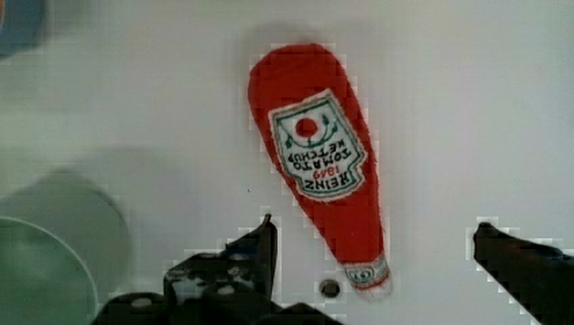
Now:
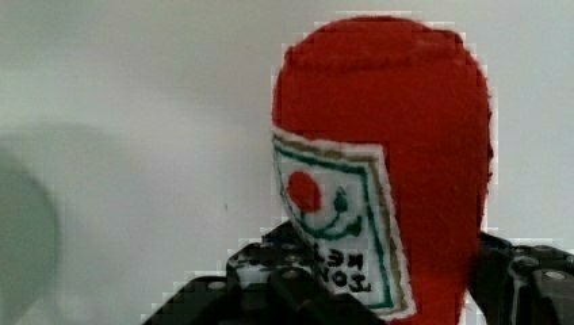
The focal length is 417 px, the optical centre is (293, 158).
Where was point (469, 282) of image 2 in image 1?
moved
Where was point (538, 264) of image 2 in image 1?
on the gripper
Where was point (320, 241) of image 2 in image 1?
moved
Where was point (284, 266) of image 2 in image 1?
on the gripper
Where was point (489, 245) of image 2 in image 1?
on the gripper
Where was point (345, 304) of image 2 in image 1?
on the gripper
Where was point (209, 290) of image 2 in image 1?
on the gripper
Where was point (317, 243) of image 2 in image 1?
moved
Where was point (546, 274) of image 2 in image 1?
on the gripper
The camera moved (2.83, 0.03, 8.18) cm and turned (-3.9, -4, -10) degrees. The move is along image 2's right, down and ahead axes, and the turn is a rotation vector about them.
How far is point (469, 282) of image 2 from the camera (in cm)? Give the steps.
In image 1: it moved, so can't triangulate
Estimated depth ≈ 14.2 cm
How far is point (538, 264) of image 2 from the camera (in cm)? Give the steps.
In image 1: it moves with the camera, so can't triangulate
Estimated depth ≈ 12.1 cm
